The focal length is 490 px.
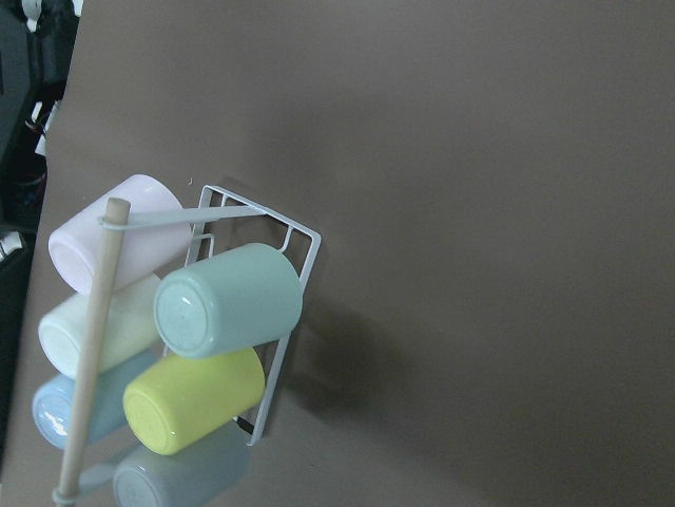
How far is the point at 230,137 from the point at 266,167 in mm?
51

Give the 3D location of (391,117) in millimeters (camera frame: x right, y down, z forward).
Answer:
(44, -114, 403)

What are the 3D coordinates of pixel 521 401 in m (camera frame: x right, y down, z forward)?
(0.143, 0.113, 0.381)

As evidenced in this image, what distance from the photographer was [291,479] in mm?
492

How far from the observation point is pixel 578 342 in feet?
1.174

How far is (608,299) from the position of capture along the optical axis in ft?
1.135

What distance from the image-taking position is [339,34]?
16.36 inches

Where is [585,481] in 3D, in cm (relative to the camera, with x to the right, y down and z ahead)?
(18.5, 16.8, 36.6)

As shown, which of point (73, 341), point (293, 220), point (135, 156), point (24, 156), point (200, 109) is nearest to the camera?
point (73, 341)

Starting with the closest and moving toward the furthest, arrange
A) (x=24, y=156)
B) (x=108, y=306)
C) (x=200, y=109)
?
(x=108, y=306) < (x=200, y=109) < (x=24, y=156)

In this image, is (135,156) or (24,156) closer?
(135,156)

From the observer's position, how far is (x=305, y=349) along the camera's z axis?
46.8 cm

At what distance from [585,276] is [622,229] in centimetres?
4.0

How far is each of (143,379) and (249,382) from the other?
0.077m

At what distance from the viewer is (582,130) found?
342mm

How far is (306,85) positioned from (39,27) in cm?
38.1

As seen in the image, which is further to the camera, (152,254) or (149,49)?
(149,49)

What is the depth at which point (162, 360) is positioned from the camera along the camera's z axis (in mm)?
362

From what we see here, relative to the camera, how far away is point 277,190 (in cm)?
46.1

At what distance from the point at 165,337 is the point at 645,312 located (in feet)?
1.074

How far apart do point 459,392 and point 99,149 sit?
468 millimetres

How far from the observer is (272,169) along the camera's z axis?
46.1 centimetres

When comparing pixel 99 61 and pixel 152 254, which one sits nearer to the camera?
pixel 152 254
